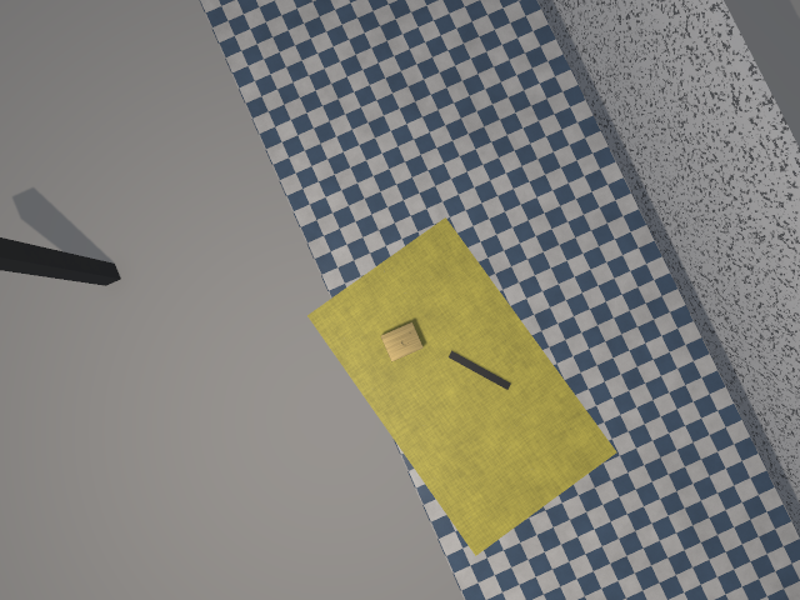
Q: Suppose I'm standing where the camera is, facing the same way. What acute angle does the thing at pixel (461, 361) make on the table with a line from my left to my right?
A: ~29 deg
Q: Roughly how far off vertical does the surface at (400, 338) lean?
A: ~85 deg
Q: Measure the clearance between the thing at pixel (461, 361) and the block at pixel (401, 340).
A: ~2.0 inches
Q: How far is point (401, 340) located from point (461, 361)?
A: ~4.8 inches
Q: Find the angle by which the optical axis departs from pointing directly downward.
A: ~4 deg
